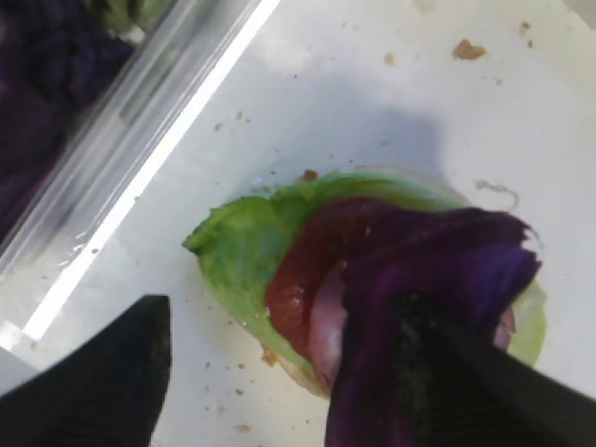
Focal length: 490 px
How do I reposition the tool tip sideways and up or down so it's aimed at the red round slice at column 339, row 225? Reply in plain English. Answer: To aim the arm at the red round slice, jog it 1.9 centimetres to the right and 1.0 centimetres up.
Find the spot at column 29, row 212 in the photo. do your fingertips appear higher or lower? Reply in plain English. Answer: In the photo, the fingertips appear lower than the spot at column 29, row 212.
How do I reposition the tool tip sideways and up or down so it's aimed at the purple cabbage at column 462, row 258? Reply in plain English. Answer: To aim the arm at the purple cabbage at column 462, row 258, jog it 4.3 centimetres to the right and 1.7 centimetres up.
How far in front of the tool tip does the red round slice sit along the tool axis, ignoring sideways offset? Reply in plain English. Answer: Measured along the approach axis, the fingertips are short of the red round slice by 4.3 centimetres.
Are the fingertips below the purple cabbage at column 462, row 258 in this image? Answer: Yes.
